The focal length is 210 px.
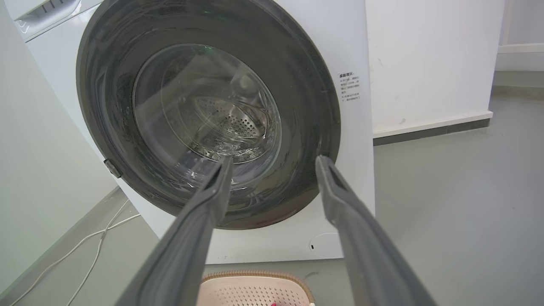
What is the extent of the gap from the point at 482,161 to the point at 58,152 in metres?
1.869

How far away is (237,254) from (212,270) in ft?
0.425

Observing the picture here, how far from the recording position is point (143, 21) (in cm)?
32.5

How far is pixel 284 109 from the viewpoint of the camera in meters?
0.357

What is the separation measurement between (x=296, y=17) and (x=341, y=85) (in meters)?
0.125

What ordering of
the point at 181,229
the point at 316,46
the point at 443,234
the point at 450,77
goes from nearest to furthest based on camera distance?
1. the point at 181,229
2. the point at 316,46
3. the point at 443,234
4. the point at 450,77

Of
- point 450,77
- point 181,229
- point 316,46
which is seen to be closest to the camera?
point 181,229

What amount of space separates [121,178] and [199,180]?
17.7cm

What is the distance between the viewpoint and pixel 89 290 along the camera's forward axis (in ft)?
2.410

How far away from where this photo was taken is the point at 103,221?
1.110 m

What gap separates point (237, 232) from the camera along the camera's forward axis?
22.40 inches

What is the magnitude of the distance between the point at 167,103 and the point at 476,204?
893 millimetres

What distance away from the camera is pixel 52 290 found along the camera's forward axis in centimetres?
77.9

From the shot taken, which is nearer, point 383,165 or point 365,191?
point 365,191

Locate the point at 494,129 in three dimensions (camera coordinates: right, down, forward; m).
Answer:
(0.960, -0.089, 0.857)

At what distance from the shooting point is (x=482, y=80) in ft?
2.647

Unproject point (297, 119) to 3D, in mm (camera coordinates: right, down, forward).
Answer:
(46, -53, 354)

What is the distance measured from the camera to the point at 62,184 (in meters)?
1.043

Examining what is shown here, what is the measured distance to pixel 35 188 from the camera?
94.4 centimetres

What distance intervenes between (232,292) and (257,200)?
0.846ft

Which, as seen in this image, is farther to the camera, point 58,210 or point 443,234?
point 58,210

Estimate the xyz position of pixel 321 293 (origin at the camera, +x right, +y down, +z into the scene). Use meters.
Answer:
(0.131, 0.366, 0.529)

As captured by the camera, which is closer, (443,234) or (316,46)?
(316,46)
